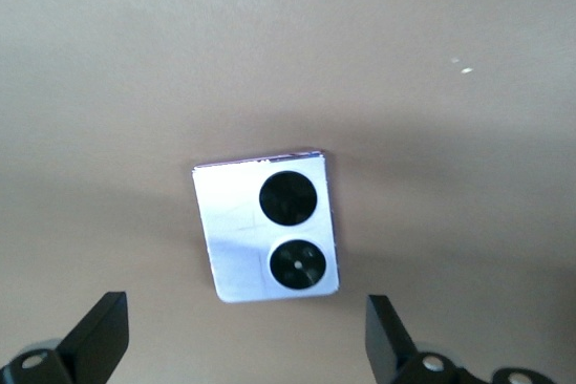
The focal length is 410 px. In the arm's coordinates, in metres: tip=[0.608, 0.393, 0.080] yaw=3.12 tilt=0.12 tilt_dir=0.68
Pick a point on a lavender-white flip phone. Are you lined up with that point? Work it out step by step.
Lavender-white flip phone: at (265, 226)
Where the gripper would land: (269, 236)
Offset right in the image ~ -0.001 m
Offset up in the image ~ 0.007 m
Image right, in the arm's axes = (cos(yaw), sin(yaw)) = (cos(3.12), sin(3.12)) = (-1.000, 0.022)
Image up, in the arm's axes = (-sin(yaw), cos(yaw)) = (-0.022, -1.000)
Move = offset right * image right + offset up * image up = -0.001 * (-1.000, 0.022) + 0.007 * (-0.022, -1.000) = (0.001, -0.007) m
Target = tip + move = (0.608, 0.393) + (0.001, -0.007) = (0.609, 0.386) m
Distance to move = sqrt(0.001**2 + (-0.007)**2) = 0.007 m
Lined up (within 0.02 m)? 0.007 < 0.02, so yes
